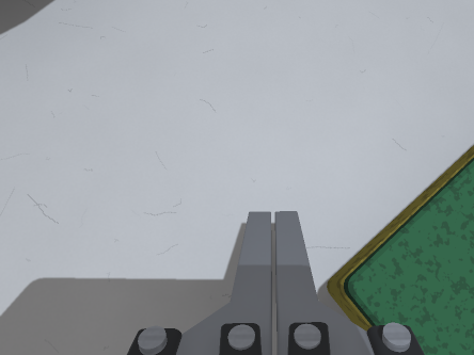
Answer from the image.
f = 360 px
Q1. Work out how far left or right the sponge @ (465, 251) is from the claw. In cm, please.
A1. Right by 4.9 centimeters

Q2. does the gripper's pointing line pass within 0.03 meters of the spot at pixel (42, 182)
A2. No

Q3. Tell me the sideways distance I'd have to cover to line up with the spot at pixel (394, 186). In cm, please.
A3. Right by 4.1 centimeters

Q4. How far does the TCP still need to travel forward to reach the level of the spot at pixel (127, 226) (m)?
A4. 0.006 meters

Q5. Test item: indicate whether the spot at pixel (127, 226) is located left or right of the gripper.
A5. Left

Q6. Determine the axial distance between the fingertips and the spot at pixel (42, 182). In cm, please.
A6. 1.3 centimeters

